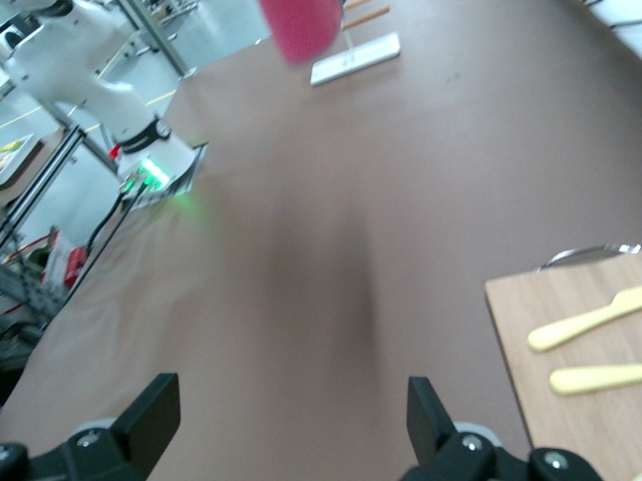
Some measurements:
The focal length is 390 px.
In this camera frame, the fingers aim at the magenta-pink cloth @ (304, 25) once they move up.
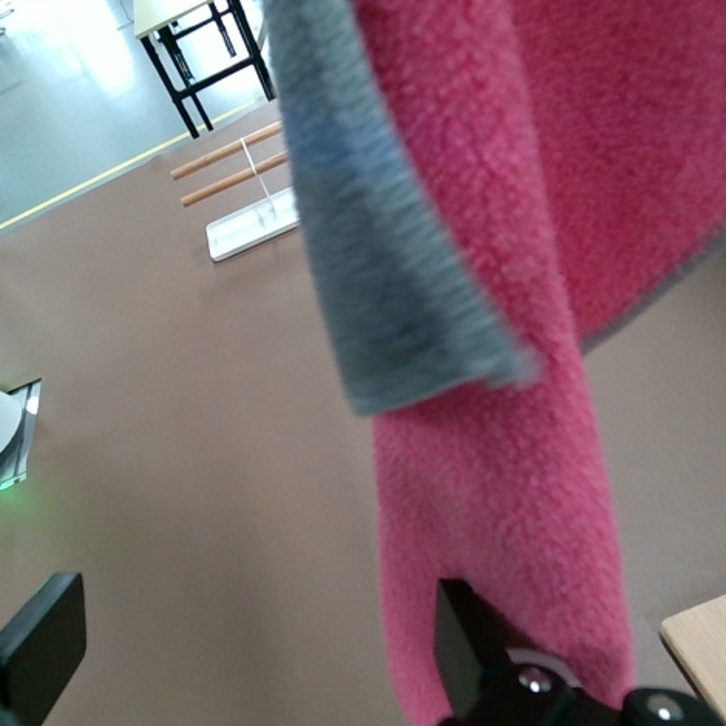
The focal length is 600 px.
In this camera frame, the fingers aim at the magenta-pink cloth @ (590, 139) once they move up.
